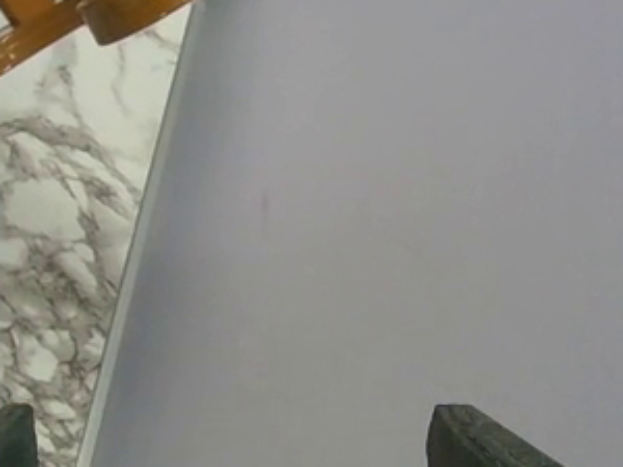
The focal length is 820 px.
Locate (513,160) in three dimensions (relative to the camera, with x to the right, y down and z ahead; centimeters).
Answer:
(11.2, -3.9, 46.5)

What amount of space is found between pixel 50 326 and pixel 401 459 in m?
0.233

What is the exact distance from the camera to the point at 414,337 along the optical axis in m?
0.452

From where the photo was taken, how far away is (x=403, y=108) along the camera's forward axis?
1.754 feet

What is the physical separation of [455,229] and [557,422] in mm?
129

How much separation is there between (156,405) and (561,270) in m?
0.276

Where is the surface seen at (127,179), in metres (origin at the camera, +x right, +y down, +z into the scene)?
(-0.129, -0.037, 0.573)

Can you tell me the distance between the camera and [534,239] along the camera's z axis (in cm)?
43.5

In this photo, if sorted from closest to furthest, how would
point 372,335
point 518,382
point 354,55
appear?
1. point 518,382
2. point 372,335
3. point 354,55

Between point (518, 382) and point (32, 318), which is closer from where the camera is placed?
point (518, 382)

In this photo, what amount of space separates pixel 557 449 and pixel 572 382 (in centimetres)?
3.2

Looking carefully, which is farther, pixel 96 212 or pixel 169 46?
pixel 169 46

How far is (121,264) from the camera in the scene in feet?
1.822

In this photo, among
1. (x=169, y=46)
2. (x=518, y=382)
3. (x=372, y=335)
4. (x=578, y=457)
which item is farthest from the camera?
(x=169, y=46)

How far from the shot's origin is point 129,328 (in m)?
0.576

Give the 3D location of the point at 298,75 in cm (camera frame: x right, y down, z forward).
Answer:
(-1.1, -11.4, 61.3)

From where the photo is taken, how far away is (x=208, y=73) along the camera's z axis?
678 mm

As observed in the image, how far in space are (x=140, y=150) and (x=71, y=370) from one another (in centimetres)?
16.8

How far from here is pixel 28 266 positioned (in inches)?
19.48

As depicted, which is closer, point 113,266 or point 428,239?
point 428,239

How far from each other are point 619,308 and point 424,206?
136 millimetres

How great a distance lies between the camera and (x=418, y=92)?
21.01 inches

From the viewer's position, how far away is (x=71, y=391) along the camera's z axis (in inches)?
19.91
